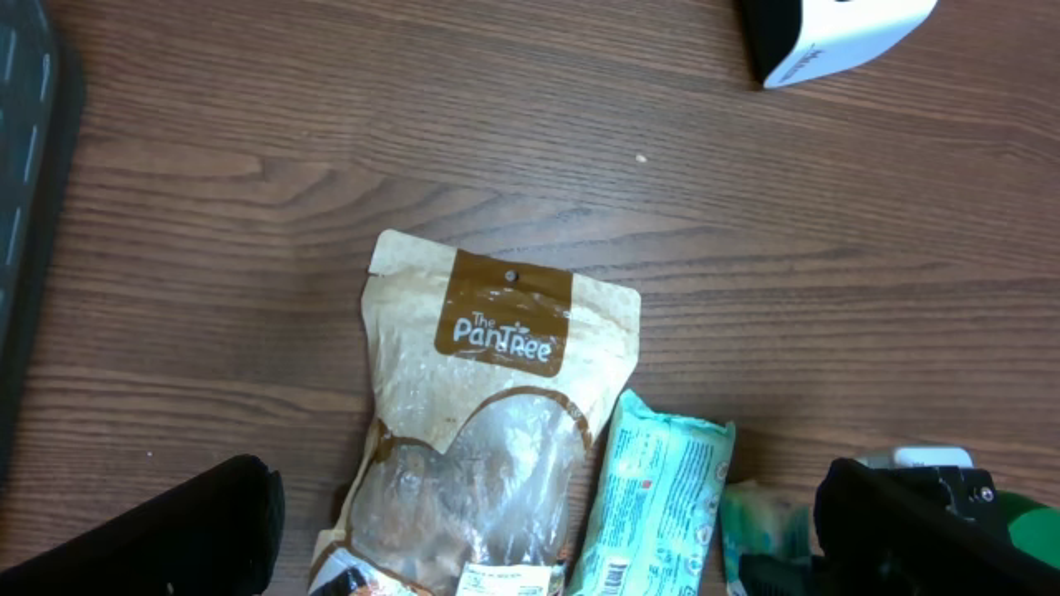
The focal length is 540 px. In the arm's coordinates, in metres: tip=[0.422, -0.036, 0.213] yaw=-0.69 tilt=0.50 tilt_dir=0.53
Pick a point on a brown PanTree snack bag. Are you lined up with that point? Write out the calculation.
Brown PanTree snack bag: at (505, 338)
Going straight down, the gripper lands at: (463, 367)
Error right in the picture ≈ 0.023 m
Error up in the picture ≈ 0.015 m
Picture right, in the arm's axes = (cos(yaw), sin(yaw)) = (cos(-0.69), sin(-0.69)) = (0.771, -0.637)
Picture up, in the arm's axes = (-sin(yaw), cos(yaw)) = (0.637, 0.771)
Move = error right × picture right + error up × picture up = 0.023 × (0.771, -0.637) + 0.015 × (0.637, 0.771) = (0.027, -0.003) m
Goal = tip + move = (0.422, -0.036) + (0.027, -0.003) = (0.449, -0.039) m
Distance to move = √(0.027² + (-0.003)²) = 0.027 m
Lined up (within 0.02 m)? 0.027 ≥ 0.02, so no
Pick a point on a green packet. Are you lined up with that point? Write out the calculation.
Green packet: at (668, 456)
Going straight down, the gripper lands at: (463, 367)
Error right in the picture ≈ 0.117 m
Error up in the picture ≈ -0.052 m
Picture right, in the arm's axes = (cos(yaw), sin(yaw)) = (cos(-0.69), sin(-0.69)) = (0.771, -0.637)
Picture up, in the arm's axes = (-sin(yaw), cos(yaw)) = (0.637, 0.771)
Move = error right × picture right + error up × picture up = 0.117 × (0.771, -0.637) + (-0.052) × (0.637, 0.771) = (0.057, -0.115) m
Goal = tip + move = (0.422, -0.036) + (0.057, -0.115) = (0.479, -0.151) m
Distance to move = √(0.057² + (-0.115)²) = 0.128 m
Lined up (within 0.02 m)? 0.128 ≥ 0.02, so no
